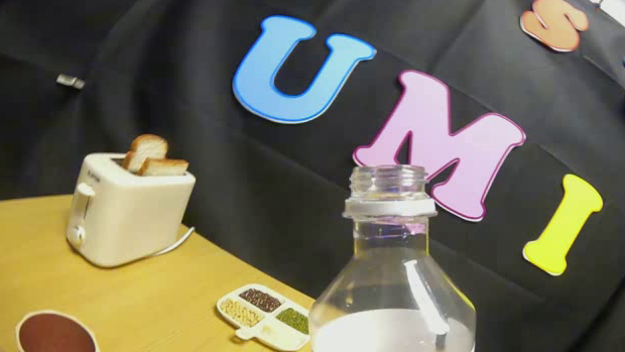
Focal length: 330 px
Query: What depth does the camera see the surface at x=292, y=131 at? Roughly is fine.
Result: Roughly 31 in.
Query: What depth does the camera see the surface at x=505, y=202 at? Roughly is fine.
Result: Roughly 26 in.
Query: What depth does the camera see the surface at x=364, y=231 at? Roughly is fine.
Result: Roughly 4 in.
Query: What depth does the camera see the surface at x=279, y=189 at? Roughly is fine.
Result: Roughly 31 in.
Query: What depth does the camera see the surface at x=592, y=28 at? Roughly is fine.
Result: Roughly 26 in.
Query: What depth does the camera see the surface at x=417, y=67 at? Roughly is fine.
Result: Roughly 29 in.
